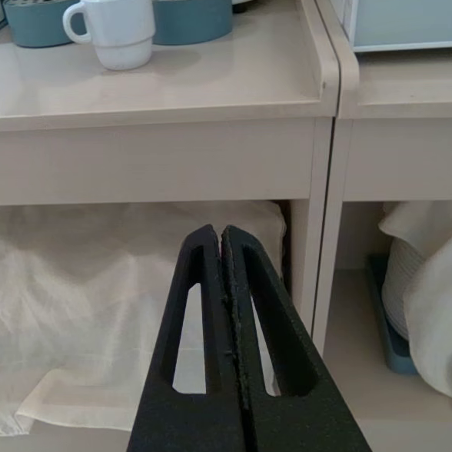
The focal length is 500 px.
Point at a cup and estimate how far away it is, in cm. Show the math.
Pixel: (131, 32)
Endpoints: (64, 30), (154, 30)
Apparent size = 154 - 64 = 90 px
True size ~ 9.4 cm
Depth = focal length * true size / apparent size = 500 * 9.4 / 90 = 52.2 cm
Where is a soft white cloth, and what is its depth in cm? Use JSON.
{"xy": [21, 290], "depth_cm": 78.2}
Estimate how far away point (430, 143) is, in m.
0.447
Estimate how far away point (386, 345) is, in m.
0.808
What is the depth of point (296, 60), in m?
0.514
